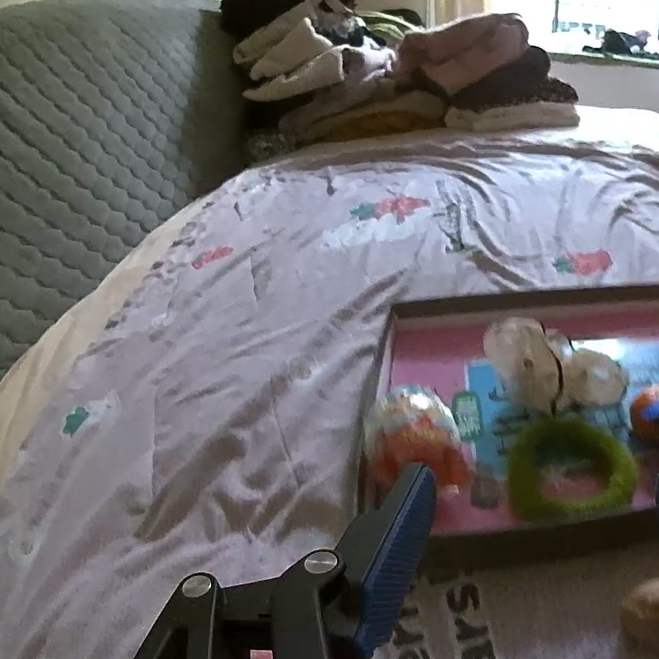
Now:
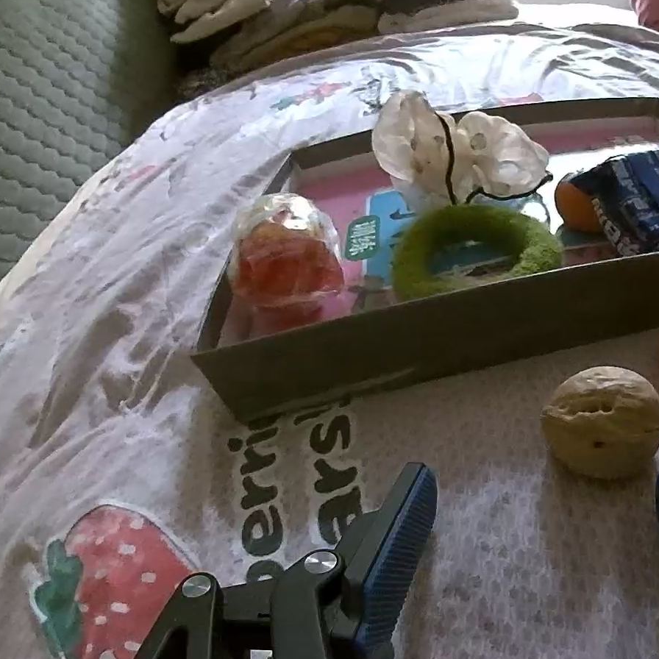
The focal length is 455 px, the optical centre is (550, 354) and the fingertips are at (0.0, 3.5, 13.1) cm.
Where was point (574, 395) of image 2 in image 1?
[645, 602]
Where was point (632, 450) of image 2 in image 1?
out of view
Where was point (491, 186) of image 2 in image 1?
[583, 402]
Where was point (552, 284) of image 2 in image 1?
[634, 515]
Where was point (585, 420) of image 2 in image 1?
[651, 618]
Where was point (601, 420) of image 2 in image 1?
out of view
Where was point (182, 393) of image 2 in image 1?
[315, 536]
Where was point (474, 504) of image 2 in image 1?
[572, 656]
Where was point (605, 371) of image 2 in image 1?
out of view
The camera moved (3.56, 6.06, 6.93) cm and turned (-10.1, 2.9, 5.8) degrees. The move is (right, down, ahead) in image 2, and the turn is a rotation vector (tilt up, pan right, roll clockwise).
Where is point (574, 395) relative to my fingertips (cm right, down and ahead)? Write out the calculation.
Same point in image 1: (645, 602)
Lens distortion: too large to triangulate
Depth ≈ 12.5 cm
Right of the camera = (x - centre x) * depth / focal length = (574 - 550) * 12.5 / 455 = 0.7 cm
Down from the camera = (y - centre y) * depth / focal length = (395 - 354) * 12.5 / 455 = 1.1 cm
From the fingertips = (right, down, depth) - fingertips = (0.7, 1.1, 12.5) - (0.0, 3.5, 13.1) = (0.7, -2.4, -0.6) cm
Would the fingertips close on that exact spot? no
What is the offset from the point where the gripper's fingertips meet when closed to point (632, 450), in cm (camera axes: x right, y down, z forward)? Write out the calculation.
Same point in image 1: out of view, so can't triangulate
Depth ≈ 12.2 cm
Right of the camera = (x - centre x) * depth / focal length = (632 - 550) * 12.2 / 455 = 2.2 cm
Down from the camera = (y - centre y) * depth / focal length = (450 - 354) * 12.2 / 455 = 2.6 cm
From the fingertips = (right, down, depth) - fingertips = (2.2, 2.6, 12.2) - (0.0, 3.5, 13.1) = (2.2, -0.9, -0.9) cm
Would the fingertips close on that exact spot? maybe
